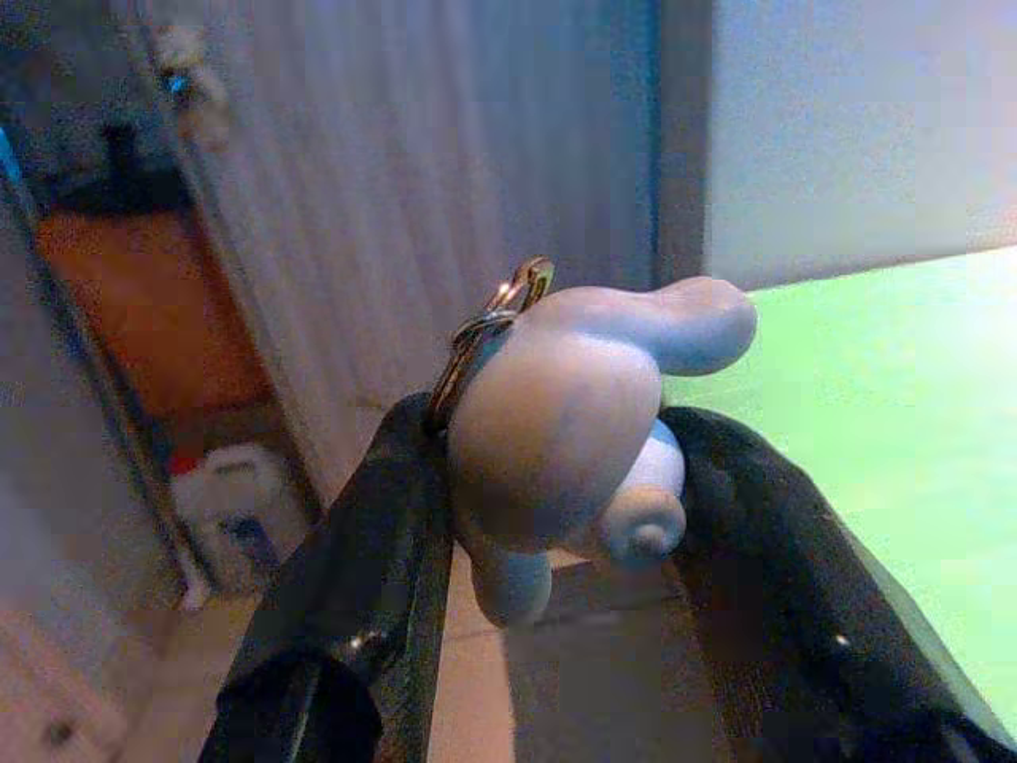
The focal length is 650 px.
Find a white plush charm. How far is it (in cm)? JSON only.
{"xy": [563, 453], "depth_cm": 7.4}
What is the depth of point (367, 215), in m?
0.76
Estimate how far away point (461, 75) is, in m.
0.69
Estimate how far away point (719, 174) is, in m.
0.62
